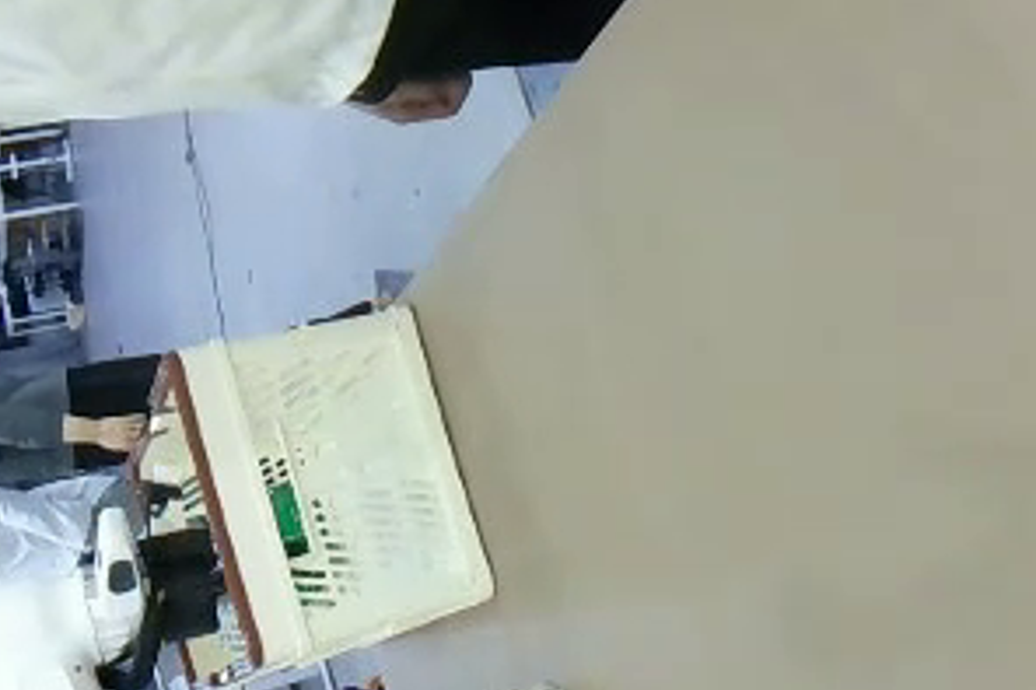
<question>Is the basket seen at (323,446) too wide for gripper fingers that max out at 8 cm? True or false?</question>
<answer>true</answer>
<question>Which way should someone move the basket seen at (323,446) so it appears centred left-to-right in the photo, with the camera unchanged?</question>
<answer>right</answer>
